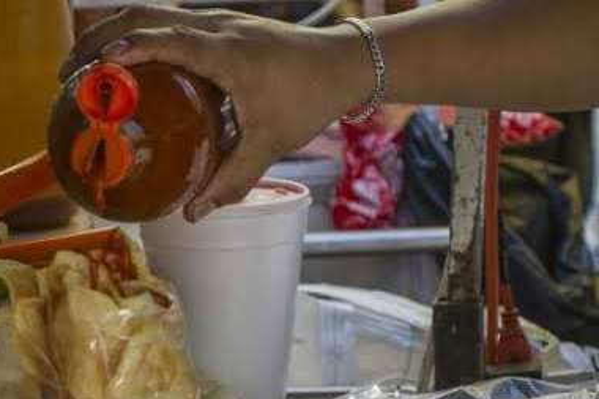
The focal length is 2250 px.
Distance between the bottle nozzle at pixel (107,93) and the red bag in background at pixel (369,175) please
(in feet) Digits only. 5.2
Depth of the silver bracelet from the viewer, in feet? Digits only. 4.2
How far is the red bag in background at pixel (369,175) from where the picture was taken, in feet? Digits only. 8.7
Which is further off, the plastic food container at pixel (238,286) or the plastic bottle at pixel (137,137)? plastic food container
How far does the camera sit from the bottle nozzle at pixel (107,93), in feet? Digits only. 3.6
